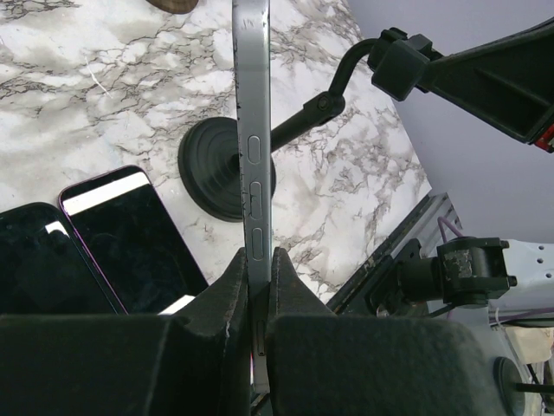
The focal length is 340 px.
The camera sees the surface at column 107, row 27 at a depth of 0.311 m.
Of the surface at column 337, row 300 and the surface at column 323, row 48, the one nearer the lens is the surface at column 337, row 300.
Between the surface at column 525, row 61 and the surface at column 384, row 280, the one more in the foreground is the surface at column 525, row 61.
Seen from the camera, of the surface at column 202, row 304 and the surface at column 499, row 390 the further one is the surface at column 499, row 390.
